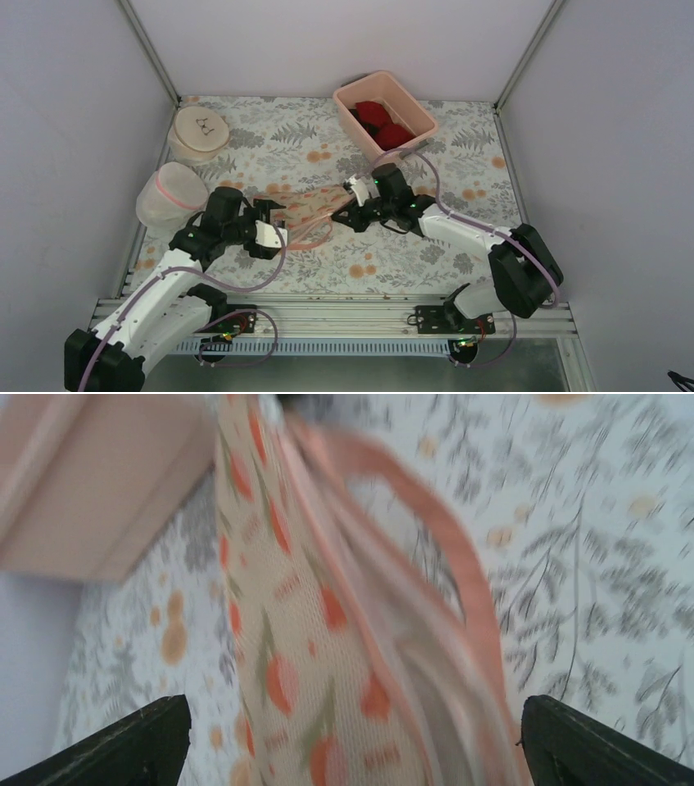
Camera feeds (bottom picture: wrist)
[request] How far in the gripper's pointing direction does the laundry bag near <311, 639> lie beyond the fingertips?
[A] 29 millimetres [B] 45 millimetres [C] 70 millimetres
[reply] [C] 70 millimetres
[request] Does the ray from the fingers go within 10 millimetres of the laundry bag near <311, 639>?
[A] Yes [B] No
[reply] [B] No
